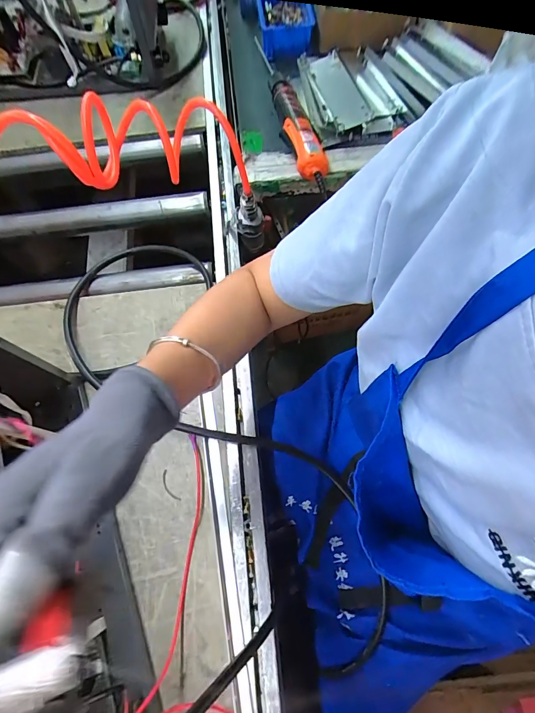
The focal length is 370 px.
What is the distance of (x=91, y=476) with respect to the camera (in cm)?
17.4

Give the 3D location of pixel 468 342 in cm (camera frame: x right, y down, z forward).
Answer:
(11.0, -0.8, 20.2)

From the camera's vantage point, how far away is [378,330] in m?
0.265

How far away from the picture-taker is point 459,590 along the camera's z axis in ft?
0.775

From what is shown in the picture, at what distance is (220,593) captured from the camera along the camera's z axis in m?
0.420

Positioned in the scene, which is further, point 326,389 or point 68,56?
point 68,56

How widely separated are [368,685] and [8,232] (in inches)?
35.66

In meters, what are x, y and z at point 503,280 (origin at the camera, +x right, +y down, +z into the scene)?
(0.112, -0.036, 0.175)

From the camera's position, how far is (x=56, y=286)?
60.8 centimetres

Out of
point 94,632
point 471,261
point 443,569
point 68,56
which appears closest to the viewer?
point 471,261

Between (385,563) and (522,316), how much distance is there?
19.8 centimetres

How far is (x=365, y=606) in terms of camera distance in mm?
512

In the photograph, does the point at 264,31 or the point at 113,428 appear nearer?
the point at 113,428

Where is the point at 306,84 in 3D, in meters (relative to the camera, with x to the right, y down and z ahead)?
(0.067, -0.466, 0.632)

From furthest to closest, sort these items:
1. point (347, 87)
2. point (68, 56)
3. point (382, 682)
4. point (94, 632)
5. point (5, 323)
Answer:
point (68, 56) → point (347, 87) → point (5, 323) → point (382, 682) → point (94, 632)

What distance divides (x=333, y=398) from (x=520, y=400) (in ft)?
1.203

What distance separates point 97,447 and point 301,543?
45.4 centimetres

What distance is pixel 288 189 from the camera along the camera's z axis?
62.2cm

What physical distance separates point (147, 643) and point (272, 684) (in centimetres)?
14.2

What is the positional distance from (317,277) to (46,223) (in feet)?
1.950

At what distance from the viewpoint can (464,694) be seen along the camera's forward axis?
64.3cm

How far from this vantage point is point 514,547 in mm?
216

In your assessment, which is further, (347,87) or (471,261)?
(347,87)
